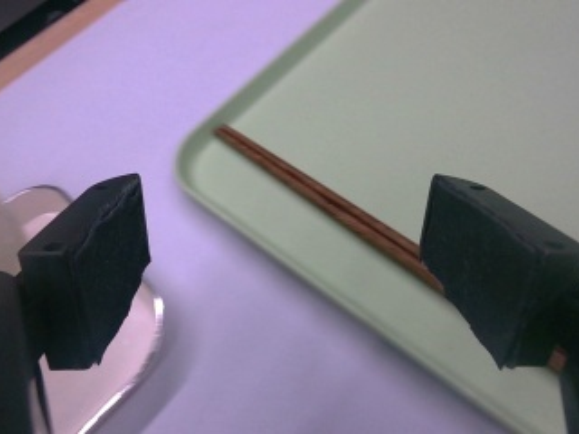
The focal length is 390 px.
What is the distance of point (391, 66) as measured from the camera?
0.850 feet

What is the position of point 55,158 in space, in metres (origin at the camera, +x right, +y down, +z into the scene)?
(-0.168, -0.042, 0.268)

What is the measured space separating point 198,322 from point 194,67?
20.3cm

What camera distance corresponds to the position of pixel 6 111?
1.022ft

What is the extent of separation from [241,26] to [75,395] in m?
0.287

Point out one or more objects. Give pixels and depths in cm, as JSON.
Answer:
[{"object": "white table", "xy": [239, 299], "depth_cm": 18.9}]

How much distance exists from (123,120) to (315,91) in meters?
0.139

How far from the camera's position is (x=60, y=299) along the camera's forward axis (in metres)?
0.070

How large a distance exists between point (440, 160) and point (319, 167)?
0.063 m

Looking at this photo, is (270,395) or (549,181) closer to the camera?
(270,395)

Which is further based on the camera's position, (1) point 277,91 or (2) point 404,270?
(1) point 277,91

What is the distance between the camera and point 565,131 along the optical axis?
0.209 m

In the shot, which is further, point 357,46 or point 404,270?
point 357,46

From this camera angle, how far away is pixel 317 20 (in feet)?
0.931

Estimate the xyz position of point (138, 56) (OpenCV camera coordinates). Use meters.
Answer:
(-0.128, -0.135, 0.322)

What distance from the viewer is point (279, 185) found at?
0.723ft

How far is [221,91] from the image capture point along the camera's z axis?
27.7 centimetres

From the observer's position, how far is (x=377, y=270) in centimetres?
18.4
